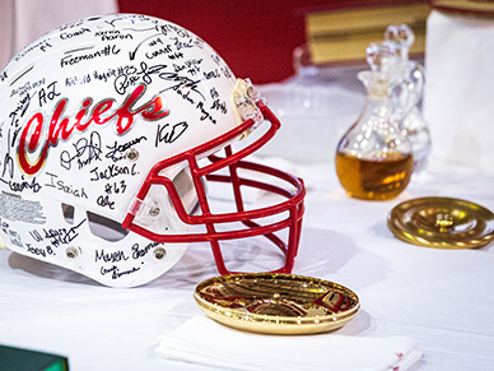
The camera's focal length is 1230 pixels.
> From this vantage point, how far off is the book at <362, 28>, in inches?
72.0 in
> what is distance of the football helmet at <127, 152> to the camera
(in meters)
1.149 m
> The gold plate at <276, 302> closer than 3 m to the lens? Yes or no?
Yes
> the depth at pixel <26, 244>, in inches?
47.0 in
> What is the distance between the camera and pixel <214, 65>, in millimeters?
1205 mm
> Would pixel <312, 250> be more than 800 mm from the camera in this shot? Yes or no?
Yes
